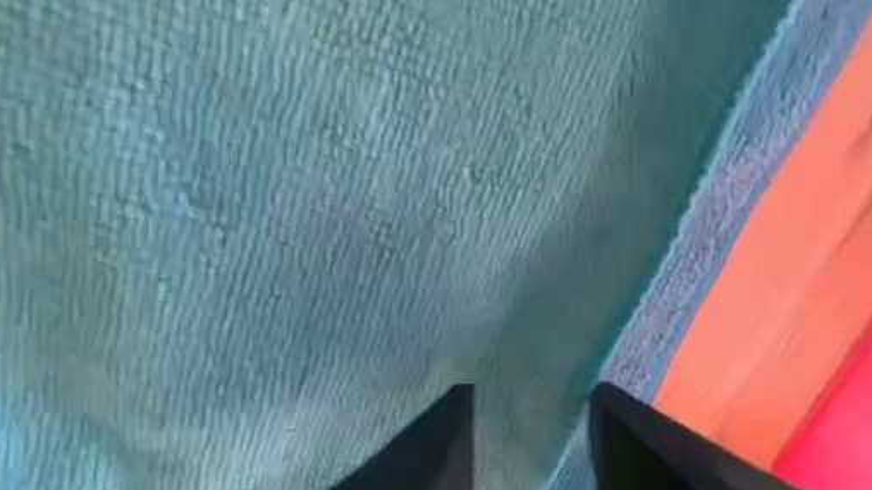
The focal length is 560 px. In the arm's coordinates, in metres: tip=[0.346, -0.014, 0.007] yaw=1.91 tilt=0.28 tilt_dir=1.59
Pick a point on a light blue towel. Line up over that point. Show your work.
Light blue towel: pixel (300, 208)
Going straight down, the gripper lands at: (507, 360)
Gap right in the picture ≈ -0.039 m
Gap up in the picture ≈ 0.038 m
Picture right, in the arm's axes = (cos(yaw), sin(yaw)) = (cos(1.91), sin(1.91)) = (-0.333, 0.943)
Picture up, in the arm's axes = (-sin(yaw), cos(yaw)) = (-0.943, -0.333)
Move = gap right × picture right + gap up × picture up = -0.039 × (-0.333, 0.943) + 0.038 × (-0.943, -0.333) = (-0.023, -0.049) m
Target = tip + move = (0.346, -0.014) + (-0.023, -0.049) = (0.323, -0.063) m
Distance to move = √((-0.023)² + (-0.049)²) = 0.054 m
Lined up before moving (within 0.02 m)? 0.054 ≥ 0.02, so no
